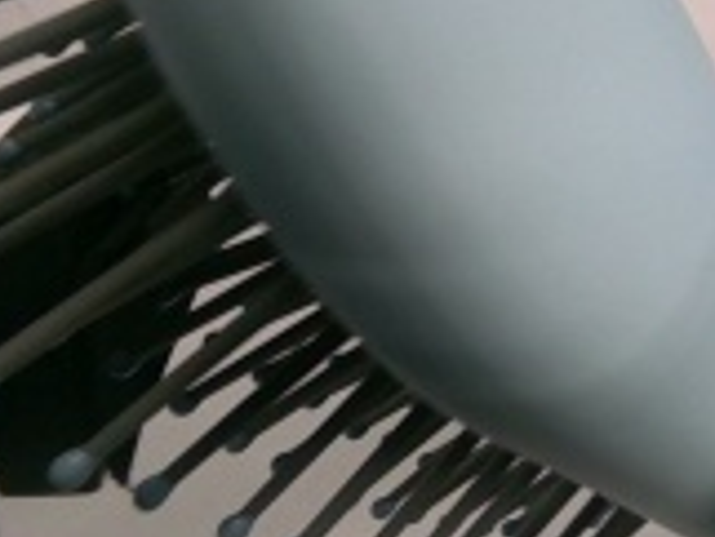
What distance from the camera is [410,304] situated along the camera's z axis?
6.8 centimetres

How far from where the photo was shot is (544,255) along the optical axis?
6.8 cm

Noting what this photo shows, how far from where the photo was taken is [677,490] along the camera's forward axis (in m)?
0.086

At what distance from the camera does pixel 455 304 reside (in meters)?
0.068

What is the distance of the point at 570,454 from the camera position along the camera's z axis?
0.088 metres

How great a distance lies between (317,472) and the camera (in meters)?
0.207
